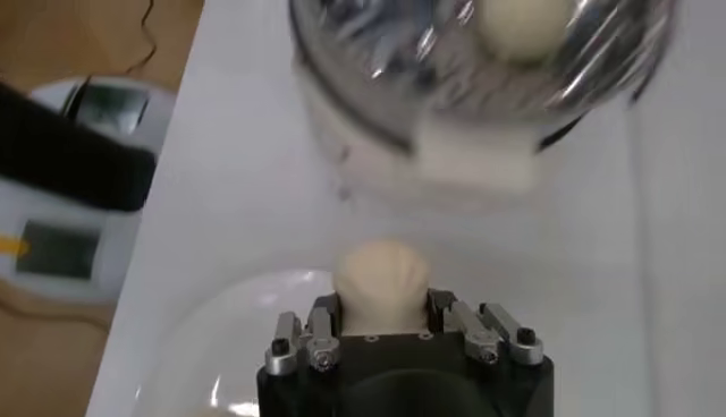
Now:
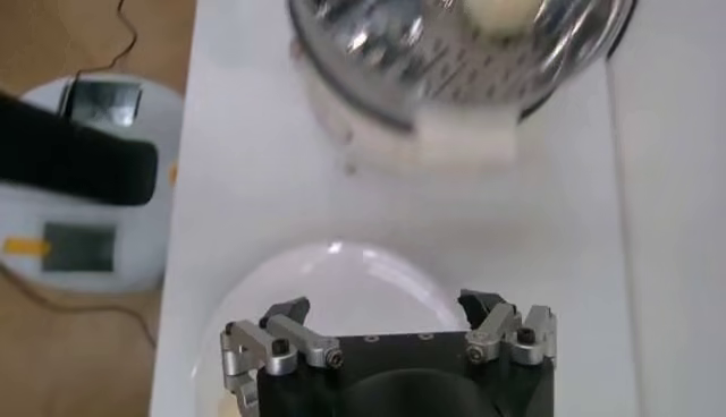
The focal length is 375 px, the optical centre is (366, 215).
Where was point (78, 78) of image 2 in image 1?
[89, 81]
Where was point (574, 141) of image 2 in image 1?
[592, 186]
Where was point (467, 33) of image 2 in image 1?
[483, 54]
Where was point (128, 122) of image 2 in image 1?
[132, 129]
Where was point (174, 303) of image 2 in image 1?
[126, 322]
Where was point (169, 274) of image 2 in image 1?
[127, 289]
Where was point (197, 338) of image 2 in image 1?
[147, 366]
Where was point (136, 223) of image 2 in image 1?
[120, 231]
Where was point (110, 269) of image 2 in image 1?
[88, 276]
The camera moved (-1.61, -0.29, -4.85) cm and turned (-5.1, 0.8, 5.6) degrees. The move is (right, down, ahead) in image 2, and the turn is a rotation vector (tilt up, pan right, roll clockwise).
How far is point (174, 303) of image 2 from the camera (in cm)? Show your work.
Match in image 1: (126, 322)
Lens distortion: small
Without the rotation = (126, 322) rotated by (5.1, -0.8, -5.6) degrees = (134, 310)
Disparity in x = 134 - 174 = -40 px
Pixels from centre = 134 - 366 = -232 px
Depth = (focal length * move right - pixels from centre * move ahead) / disparity = (375 * (-1.61) - (-232) * (-4.85)) / (-40) = (-603.75 - 1125.2) / (-40) = -1728.95 / (-40) = 43.2 cm
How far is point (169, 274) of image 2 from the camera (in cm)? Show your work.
Match in image 1: (127, 289)
Lens distortion: small
Without the rotation = (127, 289) rotated by (5.1, -0.8, -5.6) degrees = (130, 278)
Disparity in x = 130 - 169 = -39 px
Pixels from centre = 130 - 366 = -236 px
Depth = (focal length * move right - pixels from centre * move ahead) / disparity = (375 * (-1.61) - (-236) * (-4.85)) / (-39) = (-603.75 - 1144.6) / (-39) = -1748.35 / (-39) = 44.8 cm
